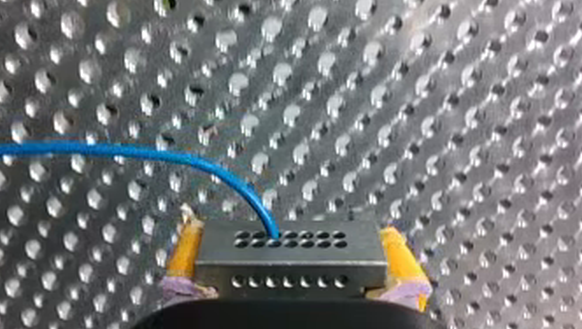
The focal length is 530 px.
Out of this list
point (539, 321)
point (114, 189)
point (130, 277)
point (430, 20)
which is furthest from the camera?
point (539, 321)

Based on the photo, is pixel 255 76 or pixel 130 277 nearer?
pixel 255 76

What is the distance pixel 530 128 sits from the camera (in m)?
0.245

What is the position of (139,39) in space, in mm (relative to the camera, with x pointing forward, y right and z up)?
(221, -64, 53)

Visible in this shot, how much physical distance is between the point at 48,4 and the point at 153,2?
0.042 metres

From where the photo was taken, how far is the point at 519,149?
0.252 meters

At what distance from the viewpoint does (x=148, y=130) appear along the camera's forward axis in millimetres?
238

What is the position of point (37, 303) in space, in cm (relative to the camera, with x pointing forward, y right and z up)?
(27.5, -13.2, -7.3)

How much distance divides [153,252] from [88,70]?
95mm

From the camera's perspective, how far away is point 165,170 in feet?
0.809

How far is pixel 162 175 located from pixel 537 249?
19.3 cm

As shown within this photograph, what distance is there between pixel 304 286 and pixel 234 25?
0.122 meters

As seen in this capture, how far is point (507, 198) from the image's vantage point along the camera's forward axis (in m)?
0.260

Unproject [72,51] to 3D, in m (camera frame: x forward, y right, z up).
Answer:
(0.222, -0.092, 0.048)

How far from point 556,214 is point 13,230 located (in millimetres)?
267

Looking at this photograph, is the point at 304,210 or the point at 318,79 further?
the point at 304,210

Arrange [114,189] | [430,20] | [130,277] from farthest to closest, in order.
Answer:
1. [130,277]
2. [114,189]
3. [430,20]

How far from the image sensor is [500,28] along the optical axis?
22.6 cm

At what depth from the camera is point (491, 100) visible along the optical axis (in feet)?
0.785

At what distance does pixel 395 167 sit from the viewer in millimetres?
251

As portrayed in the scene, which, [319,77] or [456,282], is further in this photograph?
[456,282]

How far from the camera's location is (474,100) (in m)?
0.239
